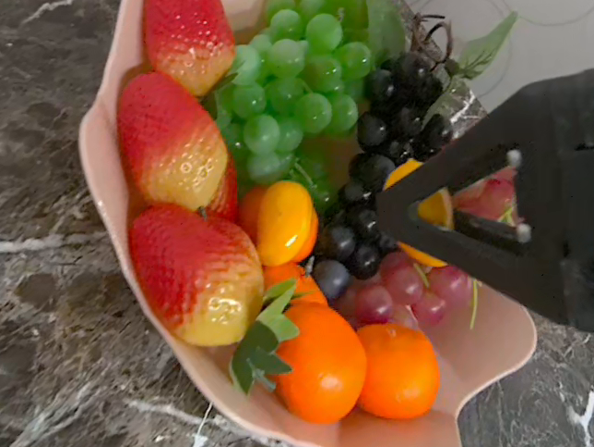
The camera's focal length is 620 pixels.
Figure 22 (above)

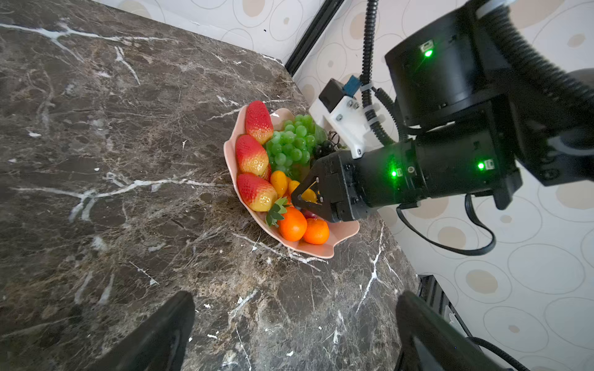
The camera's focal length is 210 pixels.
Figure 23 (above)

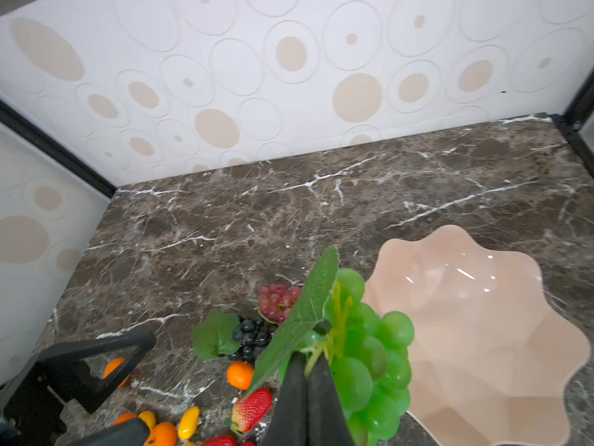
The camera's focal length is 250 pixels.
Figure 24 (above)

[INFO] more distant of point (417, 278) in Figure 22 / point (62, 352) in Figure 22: point (417, 278) in Figure 22
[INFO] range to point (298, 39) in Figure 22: 32.7 cm
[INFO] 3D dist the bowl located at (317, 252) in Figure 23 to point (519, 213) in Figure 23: 48.4 cm
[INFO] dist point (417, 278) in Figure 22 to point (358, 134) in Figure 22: 7.9 cm
